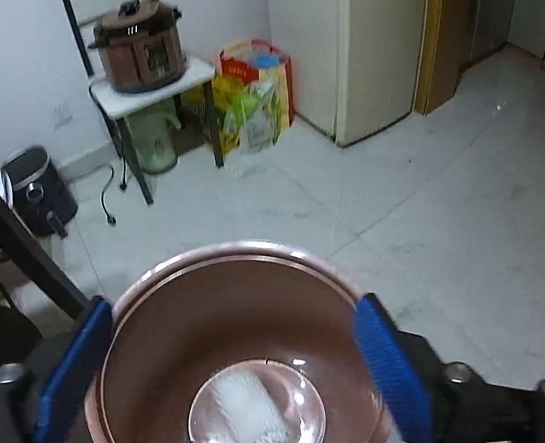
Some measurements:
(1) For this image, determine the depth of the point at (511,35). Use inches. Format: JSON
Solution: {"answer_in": 81.5}
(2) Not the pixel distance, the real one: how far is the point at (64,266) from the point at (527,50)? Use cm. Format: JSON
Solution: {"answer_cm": 313.0}
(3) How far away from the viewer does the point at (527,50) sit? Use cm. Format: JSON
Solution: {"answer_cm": 203.3}
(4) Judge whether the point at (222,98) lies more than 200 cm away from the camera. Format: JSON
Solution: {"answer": false}
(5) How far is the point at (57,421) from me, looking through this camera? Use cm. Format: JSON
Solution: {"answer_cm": 6.5}
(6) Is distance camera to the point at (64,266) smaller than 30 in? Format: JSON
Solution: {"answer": false}
